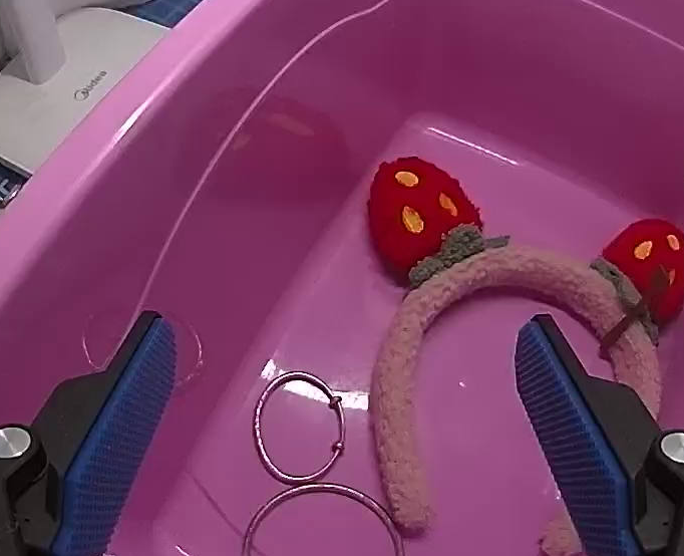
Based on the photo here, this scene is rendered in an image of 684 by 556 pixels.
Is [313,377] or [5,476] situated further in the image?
[313,377]

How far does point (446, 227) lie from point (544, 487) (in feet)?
0.467

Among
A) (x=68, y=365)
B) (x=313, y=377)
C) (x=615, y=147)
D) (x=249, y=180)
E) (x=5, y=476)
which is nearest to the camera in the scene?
(x=5, y=476)

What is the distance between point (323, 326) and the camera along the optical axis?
1.027ft

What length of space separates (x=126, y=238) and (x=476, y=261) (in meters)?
0.193

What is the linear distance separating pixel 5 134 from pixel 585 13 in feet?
1.129

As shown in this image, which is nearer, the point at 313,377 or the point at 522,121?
the point at 313,377

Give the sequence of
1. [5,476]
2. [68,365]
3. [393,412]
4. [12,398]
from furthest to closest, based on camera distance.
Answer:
1. [393,412]
2. [68,365]
3. [12,398]
4. [5,476]

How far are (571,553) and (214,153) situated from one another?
24.1cm

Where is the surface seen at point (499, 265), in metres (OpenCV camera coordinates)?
(0.080, -0.005, 0.304)

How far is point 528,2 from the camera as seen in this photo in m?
0.284

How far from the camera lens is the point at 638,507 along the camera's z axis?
70mm

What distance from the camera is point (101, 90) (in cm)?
35.4

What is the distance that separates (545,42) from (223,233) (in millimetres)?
206

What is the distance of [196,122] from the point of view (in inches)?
6.30

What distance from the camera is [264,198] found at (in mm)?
229

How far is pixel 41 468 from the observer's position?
7.6cm

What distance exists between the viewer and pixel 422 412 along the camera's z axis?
29.8cm

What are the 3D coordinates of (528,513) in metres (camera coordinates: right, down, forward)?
(0.090, 0.119, 0.280)

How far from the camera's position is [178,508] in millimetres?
267

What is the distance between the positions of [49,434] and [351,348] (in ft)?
0.761

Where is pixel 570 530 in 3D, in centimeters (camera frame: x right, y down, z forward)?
(10.6, 12.4, 26.2)

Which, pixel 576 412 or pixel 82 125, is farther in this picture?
pixel 82 125
